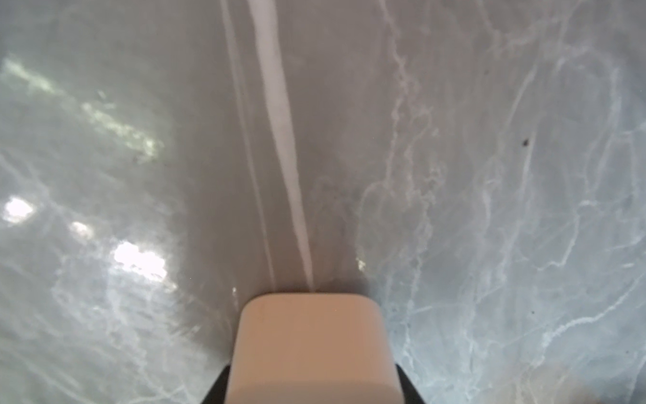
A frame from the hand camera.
Determine the additional camera distance of the spot at (612, 161) over the spot at (92, 24). Measure in cm. 3.9 cm
Distance of the spot at (188, 99) from the lens in cm? 6.5 cm
Estimate the true distance between the spot at (612, 161) and the spot at (47, 267). Measure in cm. 15.1 cm
Based on this photo, what's the distance between the spot at (451, 113) and the spot at (323, 168) in cm? 3.3 cm
Camera distance of the spot at (323, 168) in cm? 7.8 cm
depth from camera for the spot at (451, 113)
Measure in cm. 7.9 cm
Compute the depth of the spot at (188, 41) in camera coordinates. Measure in cm. 6.1 cm
